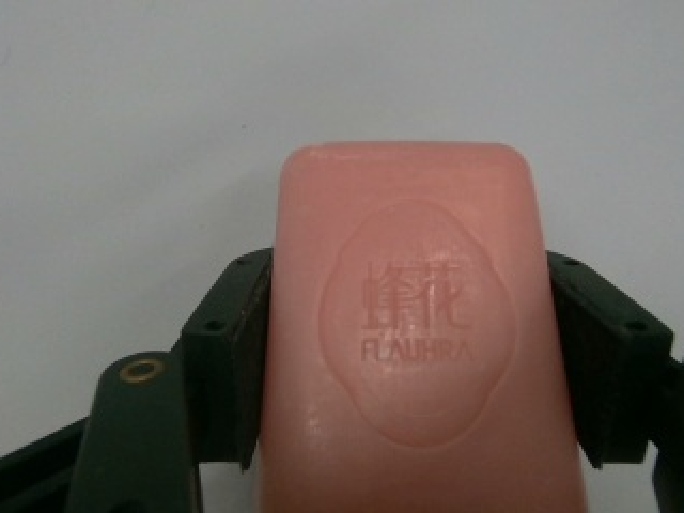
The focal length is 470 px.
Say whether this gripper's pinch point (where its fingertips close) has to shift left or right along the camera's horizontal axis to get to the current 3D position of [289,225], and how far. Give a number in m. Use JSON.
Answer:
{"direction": "left", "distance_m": 0.021}

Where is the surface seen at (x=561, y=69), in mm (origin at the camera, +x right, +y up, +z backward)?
(70, 60, -146)

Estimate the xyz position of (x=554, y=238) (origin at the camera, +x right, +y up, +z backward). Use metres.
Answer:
(0.058, 0.005, -0.124)

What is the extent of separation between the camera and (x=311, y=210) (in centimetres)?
7.7

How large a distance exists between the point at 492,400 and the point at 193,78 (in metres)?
0.128

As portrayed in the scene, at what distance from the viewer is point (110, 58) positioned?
0.147 meters

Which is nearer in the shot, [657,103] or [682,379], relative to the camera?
[682,379]

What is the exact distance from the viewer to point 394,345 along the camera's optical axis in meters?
0.069

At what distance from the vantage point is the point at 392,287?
7.2 cm

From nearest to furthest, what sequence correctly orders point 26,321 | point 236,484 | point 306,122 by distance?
1. point 236,484
2. point 26,321
3. point 306,122

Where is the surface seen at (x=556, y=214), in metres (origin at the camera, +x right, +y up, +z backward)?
(0.059, 0.012, -0.127)

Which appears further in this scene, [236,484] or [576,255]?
[576,255]

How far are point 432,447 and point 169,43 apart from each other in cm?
14.4

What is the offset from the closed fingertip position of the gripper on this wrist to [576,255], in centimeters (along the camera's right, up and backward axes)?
(5.0, 0.8, -0.9)

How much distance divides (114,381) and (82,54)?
0.424 ft

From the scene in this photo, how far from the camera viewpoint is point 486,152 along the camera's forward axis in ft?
0.267

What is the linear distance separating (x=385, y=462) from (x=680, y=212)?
116mm

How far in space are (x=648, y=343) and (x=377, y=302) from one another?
38mm

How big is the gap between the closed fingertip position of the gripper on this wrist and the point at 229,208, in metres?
0.049

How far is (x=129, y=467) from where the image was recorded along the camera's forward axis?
0.160 feet

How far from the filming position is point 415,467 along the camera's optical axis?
0.065m

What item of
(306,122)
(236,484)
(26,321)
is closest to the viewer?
(236,484)

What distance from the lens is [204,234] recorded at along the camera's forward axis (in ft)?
0.408

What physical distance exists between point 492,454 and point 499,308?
2.1 centimetres

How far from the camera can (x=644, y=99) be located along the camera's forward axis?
0.142 metres

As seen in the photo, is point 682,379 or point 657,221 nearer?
point 682,379

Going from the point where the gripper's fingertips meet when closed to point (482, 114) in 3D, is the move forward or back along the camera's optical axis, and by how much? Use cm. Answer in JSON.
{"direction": "forward", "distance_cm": 2.6}
